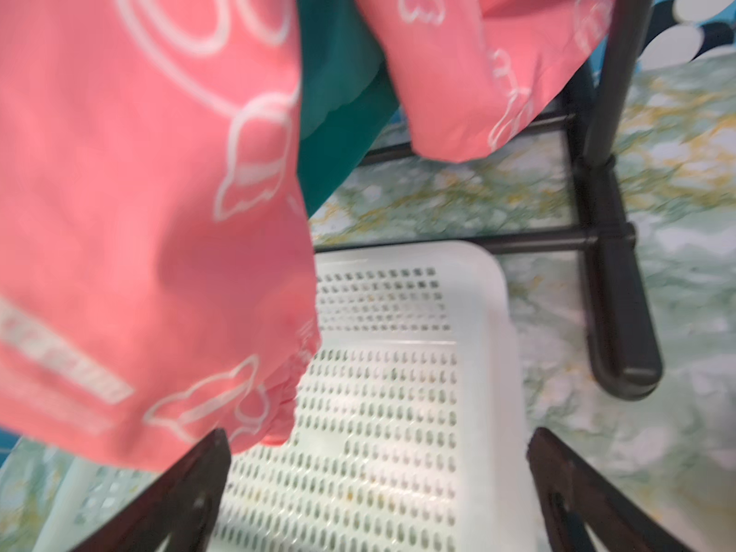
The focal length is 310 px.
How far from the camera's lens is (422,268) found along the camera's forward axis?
0.23m

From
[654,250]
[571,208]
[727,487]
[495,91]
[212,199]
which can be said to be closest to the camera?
[212,199]

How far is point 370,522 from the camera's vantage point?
0.25 meters

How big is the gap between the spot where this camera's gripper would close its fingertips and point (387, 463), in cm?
19.5

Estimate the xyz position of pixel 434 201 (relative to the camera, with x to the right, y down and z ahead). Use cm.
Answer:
(8.5, -8.9, 38.9)

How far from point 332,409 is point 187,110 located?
281mm

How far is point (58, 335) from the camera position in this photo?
0.08m

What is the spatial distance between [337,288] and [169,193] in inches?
8.51

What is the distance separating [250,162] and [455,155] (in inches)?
5.96

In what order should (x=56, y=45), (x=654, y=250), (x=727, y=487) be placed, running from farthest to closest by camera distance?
(x=654, y=250), (x=727, y=487), (x=56, y=45)

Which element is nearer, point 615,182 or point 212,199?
point 212,199

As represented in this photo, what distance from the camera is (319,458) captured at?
0.29m

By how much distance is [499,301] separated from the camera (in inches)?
8.13

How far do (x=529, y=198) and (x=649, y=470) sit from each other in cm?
24.3

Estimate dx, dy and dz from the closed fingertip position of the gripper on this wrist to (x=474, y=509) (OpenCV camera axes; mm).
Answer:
(77, 113, 134)

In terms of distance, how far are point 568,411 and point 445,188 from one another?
0.26 metres

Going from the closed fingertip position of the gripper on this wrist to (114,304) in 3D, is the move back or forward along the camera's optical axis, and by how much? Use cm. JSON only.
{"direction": "back", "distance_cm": 1.8}

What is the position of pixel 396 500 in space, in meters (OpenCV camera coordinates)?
(0.023, 0.167, 0.249)

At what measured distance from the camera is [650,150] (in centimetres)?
31.6

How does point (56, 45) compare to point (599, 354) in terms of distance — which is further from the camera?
point (599, 354)

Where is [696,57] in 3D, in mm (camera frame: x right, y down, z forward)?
(381, -237, 347)

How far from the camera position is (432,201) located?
39.2 centimetres

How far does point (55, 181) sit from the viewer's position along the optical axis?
0.06 meters

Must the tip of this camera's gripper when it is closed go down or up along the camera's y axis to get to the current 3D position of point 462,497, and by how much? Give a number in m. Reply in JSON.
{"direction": "down", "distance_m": 0.108}

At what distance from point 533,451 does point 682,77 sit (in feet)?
1.59

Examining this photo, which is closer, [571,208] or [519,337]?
[519,337]

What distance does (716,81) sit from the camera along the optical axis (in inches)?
12.94
